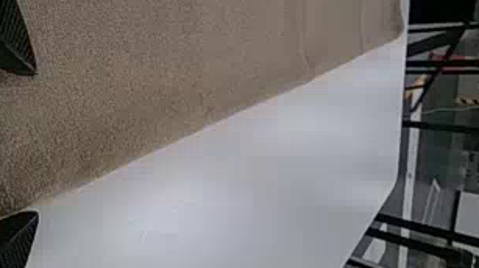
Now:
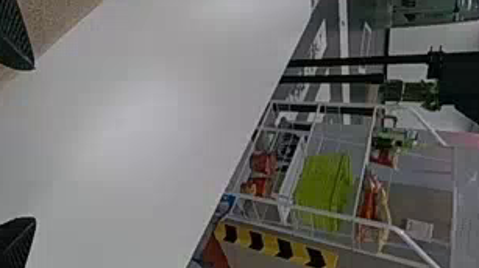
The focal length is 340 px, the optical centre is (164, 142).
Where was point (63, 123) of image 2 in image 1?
out of view
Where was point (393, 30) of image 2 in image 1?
[465, 195]
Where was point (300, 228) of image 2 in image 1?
out of view
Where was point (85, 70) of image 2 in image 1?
[138, 241]
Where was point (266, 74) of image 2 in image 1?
[339, 247]
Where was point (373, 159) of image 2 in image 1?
out of view
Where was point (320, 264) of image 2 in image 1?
out of view
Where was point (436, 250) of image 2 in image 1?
out of view
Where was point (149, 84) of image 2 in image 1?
[208, 259]
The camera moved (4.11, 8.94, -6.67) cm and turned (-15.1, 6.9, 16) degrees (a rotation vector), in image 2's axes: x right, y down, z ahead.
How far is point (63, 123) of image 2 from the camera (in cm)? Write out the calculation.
Match in image 1: out of view, so can't triangulate
Estimated depth: about 33.7 cm
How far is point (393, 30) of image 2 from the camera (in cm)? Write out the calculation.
Match in image 1: (465, 195)
Lens distortion: small
Without the rotation = (465, 195) rotated by (15.1, -6.9, -16) degrees = (396, 31)
Shift in x = 396 - 393 = 3 px, too small to triangulate
Estimated depth: about 937.8 cm
